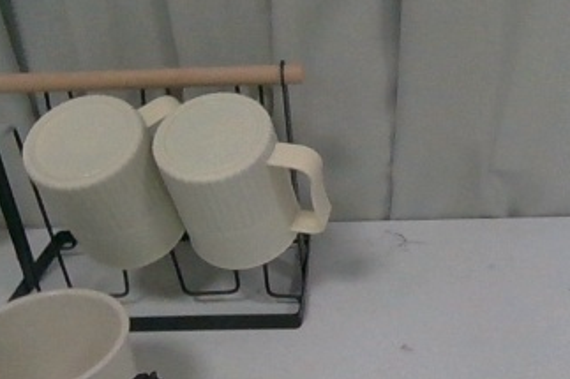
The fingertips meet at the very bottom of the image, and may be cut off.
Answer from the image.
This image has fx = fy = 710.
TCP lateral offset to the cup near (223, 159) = Left 9cm
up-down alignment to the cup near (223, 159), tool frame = Down 11cm
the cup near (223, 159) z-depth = 42cm
